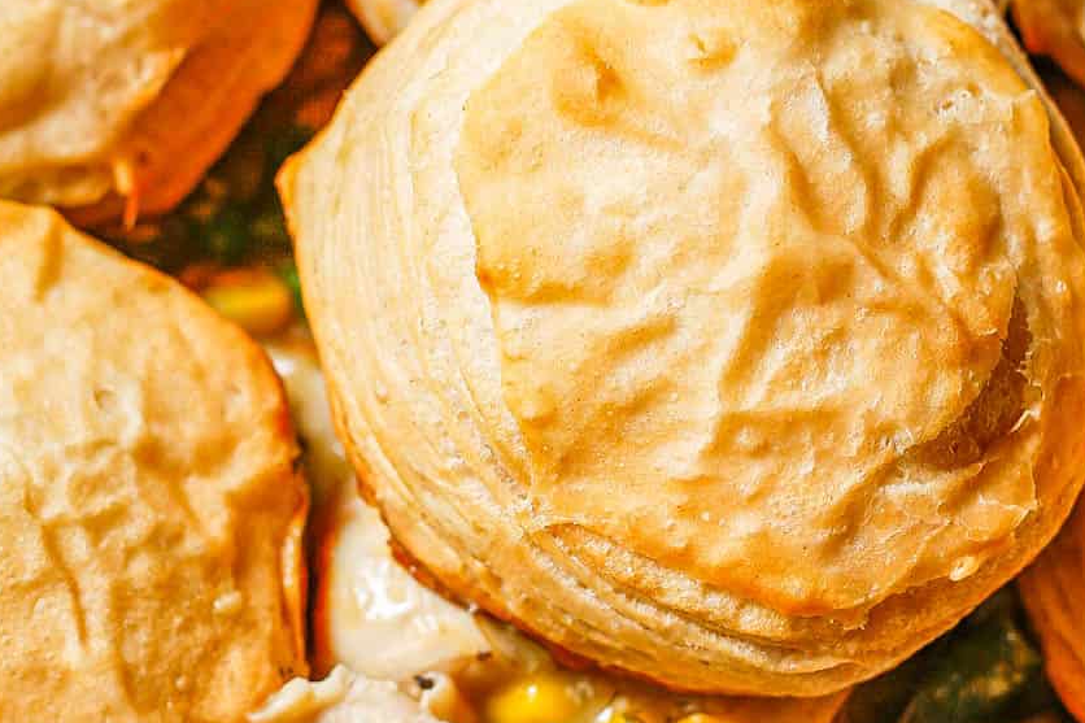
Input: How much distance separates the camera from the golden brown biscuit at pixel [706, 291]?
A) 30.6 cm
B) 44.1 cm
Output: A
